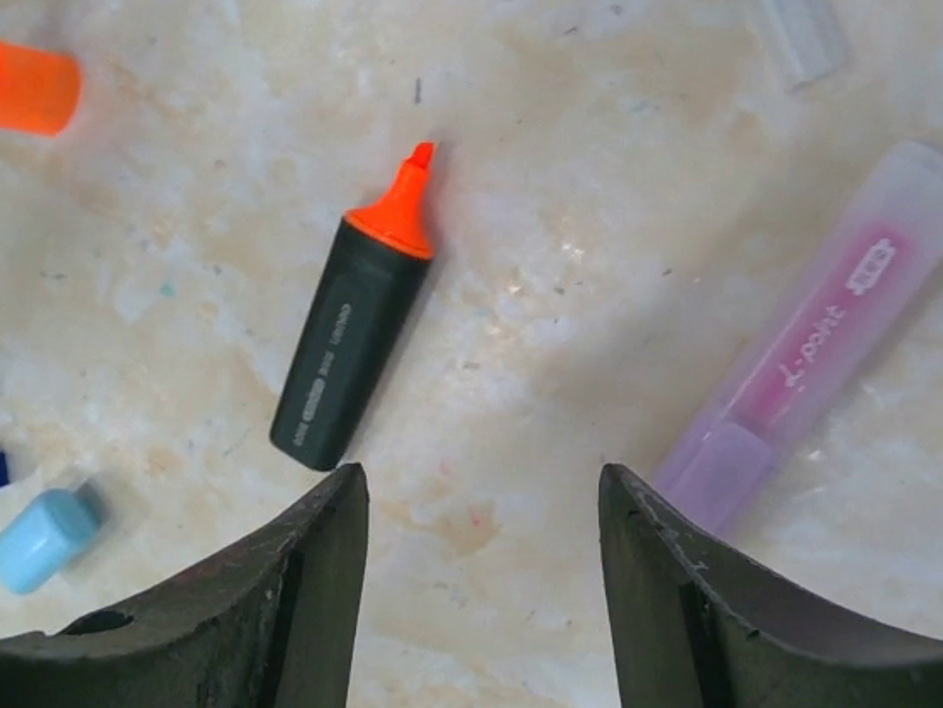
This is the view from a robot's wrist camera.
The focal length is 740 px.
- the orange cap at (11,84) forward offset from the gripper tips along the tool axis (cm): 12.0
- fingertip plane to the pink-tipped highlighter at (915,206) (cm): 5.2
